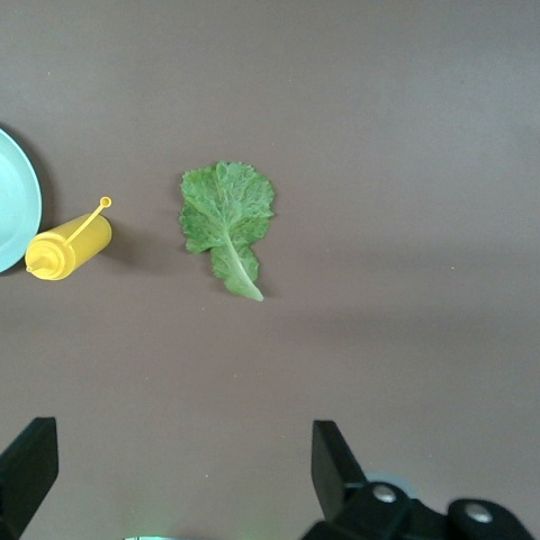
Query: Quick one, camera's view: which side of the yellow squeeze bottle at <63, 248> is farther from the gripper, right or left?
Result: Left.
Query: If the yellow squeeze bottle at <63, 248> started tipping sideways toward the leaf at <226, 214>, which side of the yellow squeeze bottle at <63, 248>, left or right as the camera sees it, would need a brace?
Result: Right.
